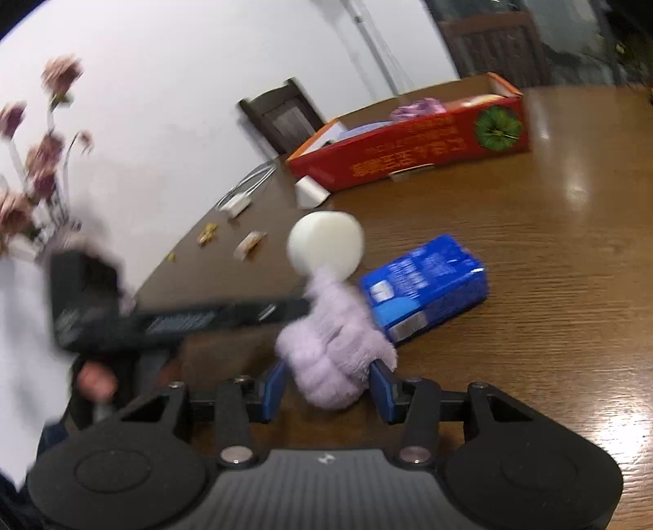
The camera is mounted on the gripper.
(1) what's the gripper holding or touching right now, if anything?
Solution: a fluffy pale purple item
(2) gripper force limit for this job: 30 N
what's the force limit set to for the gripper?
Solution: the gripper force limit is 30 N.
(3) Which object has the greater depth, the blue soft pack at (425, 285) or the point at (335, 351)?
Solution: blue soft pack
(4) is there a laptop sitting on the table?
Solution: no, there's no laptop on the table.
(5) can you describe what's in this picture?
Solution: a black gripper with blue tips is at a fluffy pale purple item on a shiny brown wooden table, with a blue packet, a round white object, a red box and some dried-looking flowers around it.
